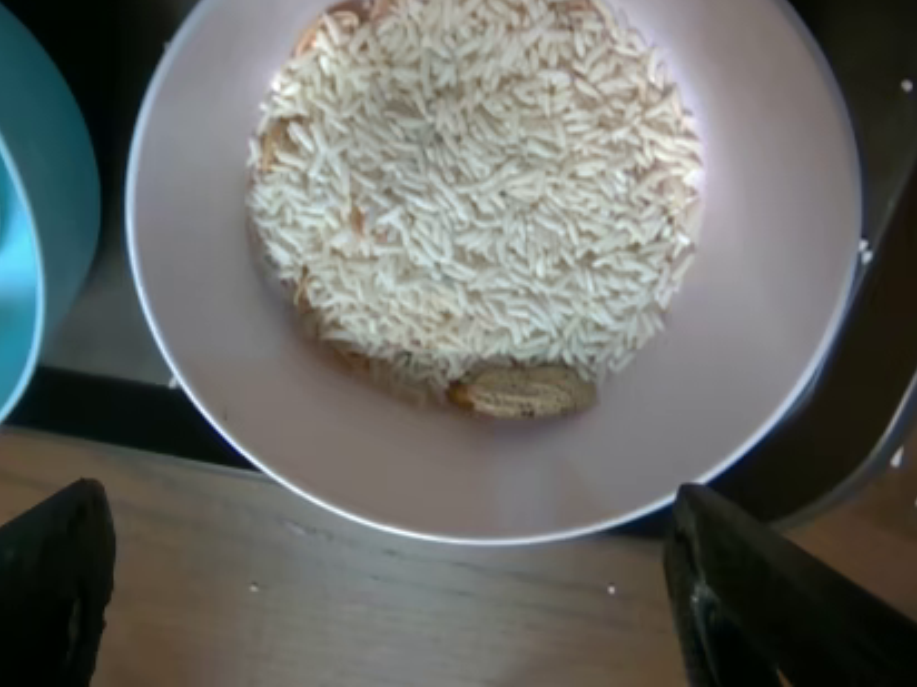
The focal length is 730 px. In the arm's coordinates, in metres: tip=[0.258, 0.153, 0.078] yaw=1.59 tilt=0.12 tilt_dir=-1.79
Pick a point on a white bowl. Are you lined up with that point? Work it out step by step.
White bowl: at (435, 474)
Spot straight below the gripper: (421, 314)
Gap right in the image: about 0.005 m
Gap up in the image: about -0.028 m
Image right, in the arm's axes = (cos(yaw), sin(yaw)) = (cos(1.59), sin(1.59)) = (-0.019, 1.000)
Image up, in the arm's axes = (-sin(yaw), cos(yaw)) = (-1.000, -0.019)
Move = gap right * image right + gap up * image up = 0.005 * (-0.019, 1.000) + (-0.028) * (-1.000, -0.019) = (0.028, 0.006) m
Goal = tip + move = (0.258, 0.153) + (0.028, 0.006) = (0.286, 0.159) m
Distance to move = sqrt(0.028^2 + 0.006^2) = 0.029 m
Lined up (within 0.02 m)? 0.029 >= 0.02, so no
